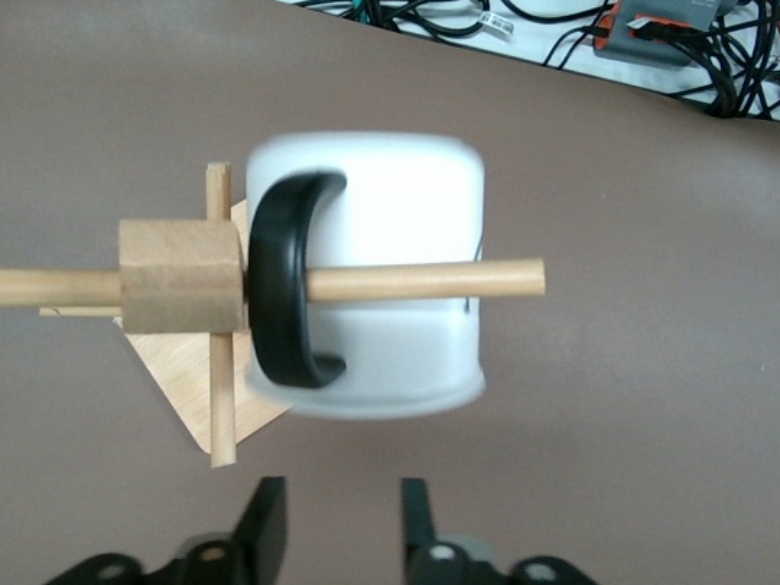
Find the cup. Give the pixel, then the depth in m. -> 393,210, 0.18 meters
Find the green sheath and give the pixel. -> Not in the image
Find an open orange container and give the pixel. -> Not in view
